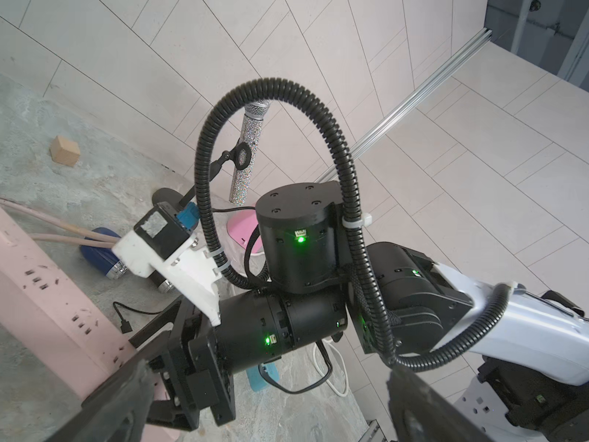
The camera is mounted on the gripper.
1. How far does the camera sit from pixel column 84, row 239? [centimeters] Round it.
30 centimeters
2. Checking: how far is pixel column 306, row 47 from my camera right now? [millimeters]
647 millimeters
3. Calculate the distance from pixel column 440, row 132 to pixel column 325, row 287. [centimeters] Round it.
92 centimeters
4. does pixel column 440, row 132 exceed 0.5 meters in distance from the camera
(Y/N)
Y
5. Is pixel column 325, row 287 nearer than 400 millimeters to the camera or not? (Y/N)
Y
